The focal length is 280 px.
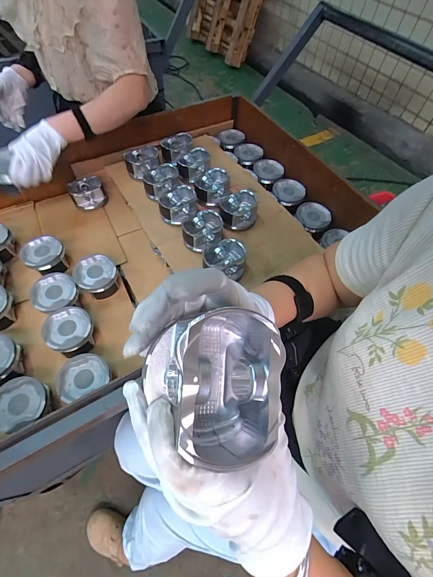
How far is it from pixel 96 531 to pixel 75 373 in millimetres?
605

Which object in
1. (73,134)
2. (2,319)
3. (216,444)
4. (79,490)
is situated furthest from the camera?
(79,490)

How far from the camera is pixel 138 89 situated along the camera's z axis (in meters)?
0.717

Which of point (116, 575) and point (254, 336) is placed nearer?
point (254, 336)

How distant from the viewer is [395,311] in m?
0.244

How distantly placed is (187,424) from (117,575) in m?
1.005

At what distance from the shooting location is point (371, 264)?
0.292m

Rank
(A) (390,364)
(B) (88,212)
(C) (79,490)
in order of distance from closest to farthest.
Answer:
1. (A) (390,364)
2. (B) (88,212)
3. (C) (79,490)

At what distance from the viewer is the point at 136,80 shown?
27.53 inches

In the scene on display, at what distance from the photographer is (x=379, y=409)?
24.3 centimetres

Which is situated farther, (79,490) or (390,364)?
(79,490)

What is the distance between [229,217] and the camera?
0.686 metres

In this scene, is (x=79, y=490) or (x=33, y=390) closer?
(x=33, y=390)

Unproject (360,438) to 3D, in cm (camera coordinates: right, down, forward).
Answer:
(12.7, 13.3, 25.1)

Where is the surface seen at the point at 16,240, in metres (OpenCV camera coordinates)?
(-0.534, -0.128, 0.754)

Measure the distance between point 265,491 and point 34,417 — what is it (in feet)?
1.517

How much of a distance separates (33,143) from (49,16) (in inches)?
11.66

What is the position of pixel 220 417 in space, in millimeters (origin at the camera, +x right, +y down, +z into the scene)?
(3, 96, 210)

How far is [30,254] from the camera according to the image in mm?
656

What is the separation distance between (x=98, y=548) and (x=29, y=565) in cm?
22.2

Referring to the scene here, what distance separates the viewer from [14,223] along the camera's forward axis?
76.9 centimetres

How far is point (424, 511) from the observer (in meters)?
0.196

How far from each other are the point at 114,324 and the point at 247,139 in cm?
75.6
